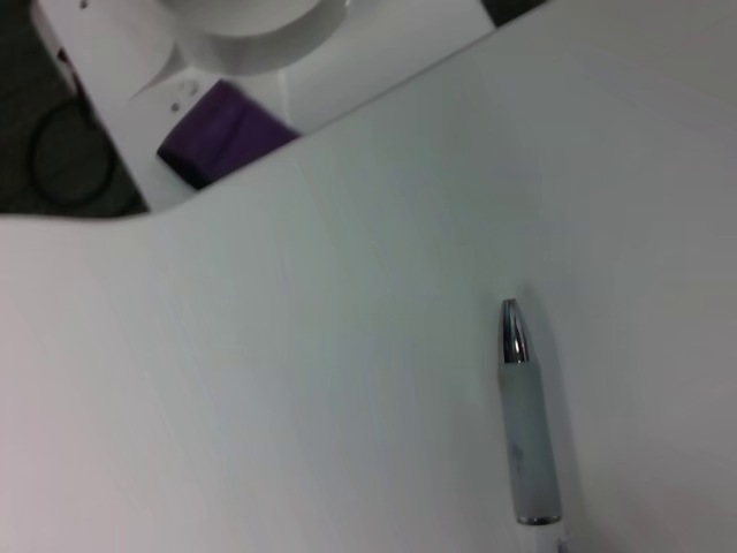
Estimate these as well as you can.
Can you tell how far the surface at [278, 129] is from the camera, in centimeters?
73.0
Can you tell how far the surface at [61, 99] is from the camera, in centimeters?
104.6
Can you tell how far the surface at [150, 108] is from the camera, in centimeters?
73.3
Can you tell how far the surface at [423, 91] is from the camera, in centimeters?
19.8
